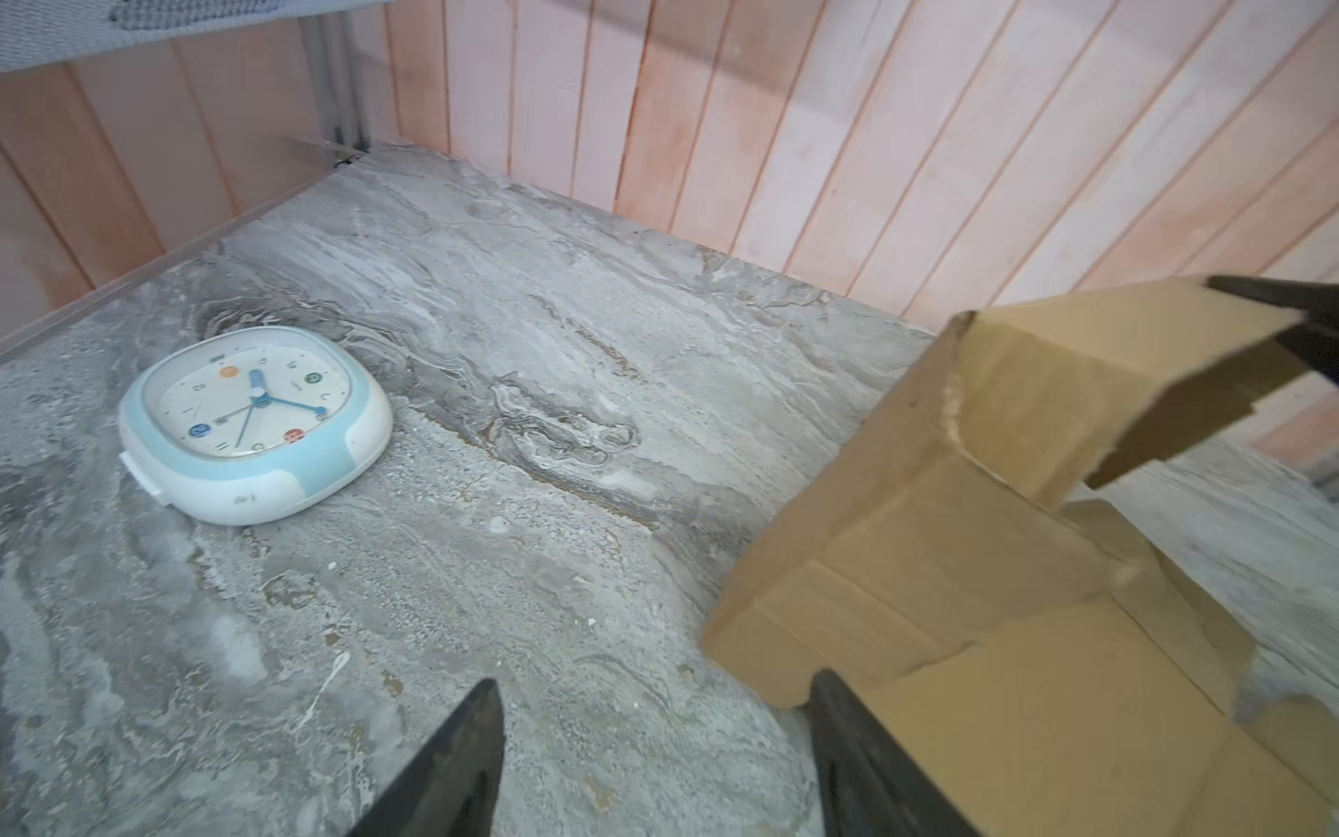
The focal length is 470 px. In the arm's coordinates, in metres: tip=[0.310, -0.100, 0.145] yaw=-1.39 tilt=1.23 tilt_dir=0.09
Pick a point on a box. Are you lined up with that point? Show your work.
Box: pixel (983, 614)
Going straight down, the gripper lands at: (568, 806)
Error right in the image ≈ 0.104 m
Error up in the image ≈ 0.031 m
Image right, in the arm's axes = (cos(yaw), sin(yaw)) = (cos(-1.39), sin(-1.39)) = (0.180, -0.984)
Image up, in the arm's axes = (-sin(yaw), cos(yaw)) = (0.984, 0.180)
Move = error right × image right + error up × image up = 0.104 × (0.180, -0.984) + 0.031 × (0.984, 0.180) = (0.049, -0.097) m
New position = tip + move = (0.310, -0.100) + (0.049, -0.097) = (0.359, -0.197) m
Distance to move = √(0.049² + (-0.097)²) = 0.109 m
Lined up (within 0.02 m)? 0.109 ≥ 0.02, so no
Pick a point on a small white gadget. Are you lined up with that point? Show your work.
Small white gadget: pixel (253, 420)
Going straight down, the gripper lands at: (568, 806)
Error right in the image ≈ -0.166 m
Error up in the image ≈ 0.128 m
Image right, in the arm's axes = (cos(yaw), sin(yaw)) = (cos(-1.39), sin(-1.39)) = (0.180, -0.984)
Image up, in the arm's axes = (-sin(yaw), cos(yaw)) = (0.984, 0.180)
Move = error right × image right + error up × image up = -0.166 × (0.180, -0.984) + 0.128 × (0.984, 0.180) = (0.096, 0.186) m
New position = tip + move = (0.310, -0.100) + (0.096, 0.186) = (0.406, 0.086) m
Distance to move = √(0.096² + 0.186²) = 0.209 m
Lined up (within 0.02 m)? 0.209 ≥ 0.02, so no
